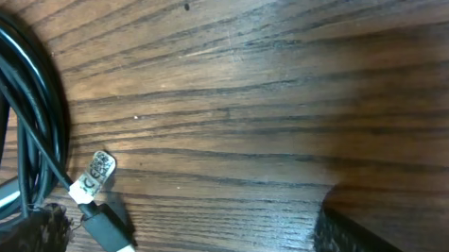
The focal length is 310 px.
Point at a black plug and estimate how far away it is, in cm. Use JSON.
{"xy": [102, 224], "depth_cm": 12.6}
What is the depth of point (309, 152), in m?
0.094
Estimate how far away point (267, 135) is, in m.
0.098
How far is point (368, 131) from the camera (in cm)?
8.5
